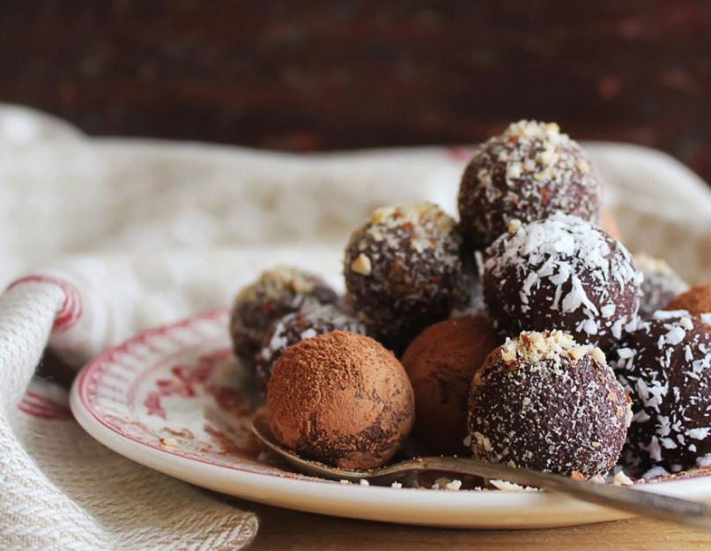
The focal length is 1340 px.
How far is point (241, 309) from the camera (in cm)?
34.4
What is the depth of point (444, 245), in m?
0.309
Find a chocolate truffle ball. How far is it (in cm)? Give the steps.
Pixel: (548, 406)
Edges: (472, 387), (625, 428)
Apparent size = sqrt((625 - 472)^2 + (428 - 387)^2) = 158 px
True size ≈ 3.1 cm
Depth = focal length * true size / apparent size = 1340 * 3.1 / 158 = 26.3 cm
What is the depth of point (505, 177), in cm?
30.4
